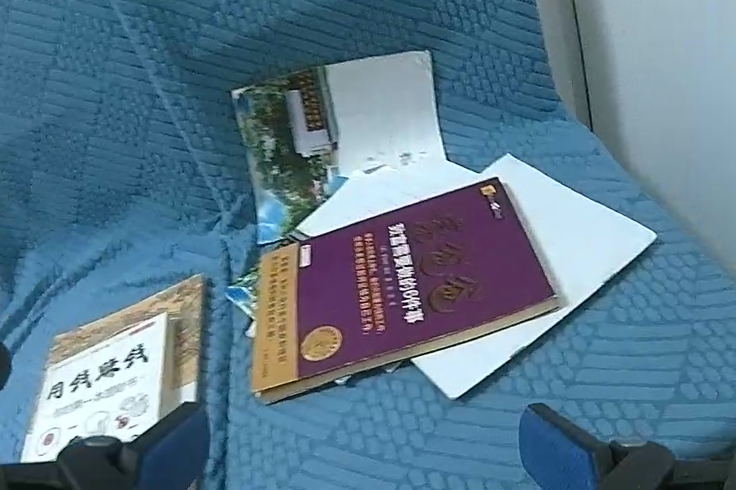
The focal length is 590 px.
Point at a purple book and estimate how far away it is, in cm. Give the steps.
Position in the image: (436, 273)
Edges: (255, 333), (530, 241)
Size in pixels = sqrt((530 - 255)**2 + (333 - 241)**2) = 290 px
Real size ~ 20.7 cm
Depth = focal length * real size / size in pixels = 590 * 20.7 / 290 = 42.1 cm
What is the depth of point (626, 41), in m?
0.47
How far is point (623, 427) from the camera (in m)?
0.29
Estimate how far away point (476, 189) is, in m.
0.46
